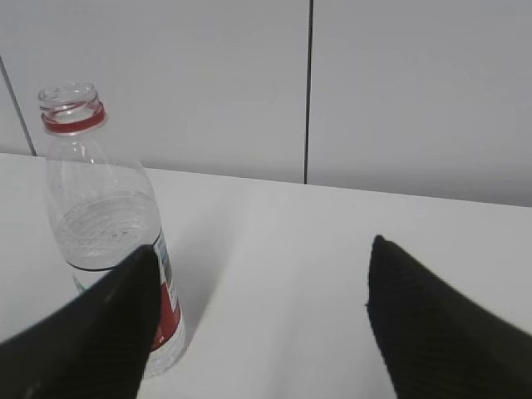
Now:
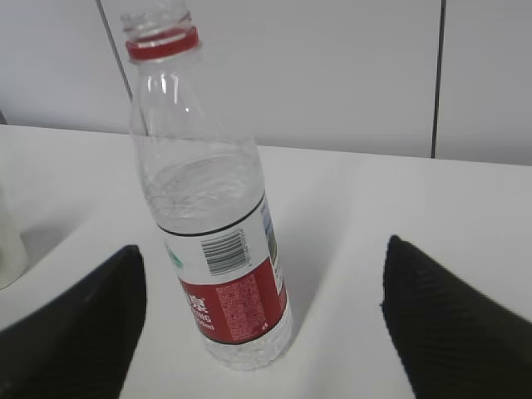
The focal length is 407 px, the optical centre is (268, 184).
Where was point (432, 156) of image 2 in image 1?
[305, 182]
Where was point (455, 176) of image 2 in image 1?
[321, 199]
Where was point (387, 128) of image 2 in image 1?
[268, 158]
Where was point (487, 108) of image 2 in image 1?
[343, 145]
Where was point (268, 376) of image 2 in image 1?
[165, 381]
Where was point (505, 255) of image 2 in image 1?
[352, 264]
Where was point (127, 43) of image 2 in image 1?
[43, 116]
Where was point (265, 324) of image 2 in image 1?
[162, 337]
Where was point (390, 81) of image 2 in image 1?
[269, 120]
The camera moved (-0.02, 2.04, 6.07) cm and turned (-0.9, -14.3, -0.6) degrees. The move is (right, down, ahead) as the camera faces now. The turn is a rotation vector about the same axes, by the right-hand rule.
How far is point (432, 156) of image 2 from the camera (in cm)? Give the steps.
In image 1: (305, 182)
Lens distortion: small
With the camera's turn undone = (305, 182) rotated by (0.9, 14.3, 0.6) degrees = (412, 176)
Parallax in x = 412 - 432 = -20 px
Pixels from centre = 412 - 268 = 144 px
Depth = (focal length * move right - pixels from centre * move ahead) / parallax = (407 * (-0.02) - 144 * 6.07) / (-20) = (-8.14 - 874.08) / (-20) = -882.22 / (-20) = 44.1 cm
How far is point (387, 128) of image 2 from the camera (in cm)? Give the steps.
In image 1: (268, 158)
Lens distortion: small
With the camera's turn undone = (268, 158) rotated by (0.9, 14.3, 0.6) degrees = (372, 151)
Parallax in y = 151 - 128 = 23 px
Pixels from centre = 151 - 184 = -33 px
Depth = (focal length * move down - pixels from centre * move ahead) / parallax = (407 * 2.04 - (-33) * 6.07) / 23 = (830.28 - (-200.31)) / 23 = 1030.59 / 23 = 44.8 cm
